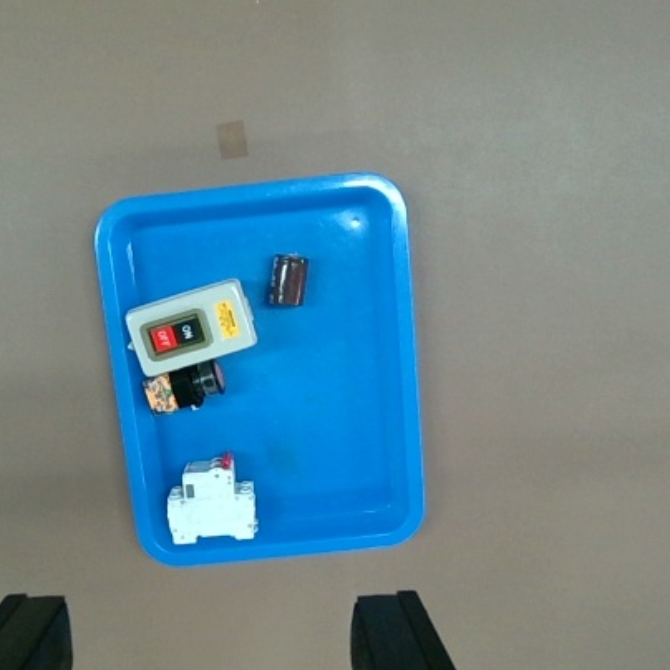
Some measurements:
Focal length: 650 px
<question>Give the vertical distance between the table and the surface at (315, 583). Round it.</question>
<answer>0 centimeters</answer>
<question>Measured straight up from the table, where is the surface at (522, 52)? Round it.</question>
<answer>0 centimeters</answer>
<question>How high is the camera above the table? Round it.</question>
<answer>58 centimeters</answer>
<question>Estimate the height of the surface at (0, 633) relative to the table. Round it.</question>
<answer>42 centimeters</answer>
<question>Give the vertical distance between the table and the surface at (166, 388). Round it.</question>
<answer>3 centimeters</answer>
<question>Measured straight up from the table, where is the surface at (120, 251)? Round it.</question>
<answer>2 centimeters</answer>
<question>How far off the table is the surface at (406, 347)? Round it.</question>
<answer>3 centimeters</answer>
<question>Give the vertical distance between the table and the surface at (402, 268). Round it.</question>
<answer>3 centimeters</answer>
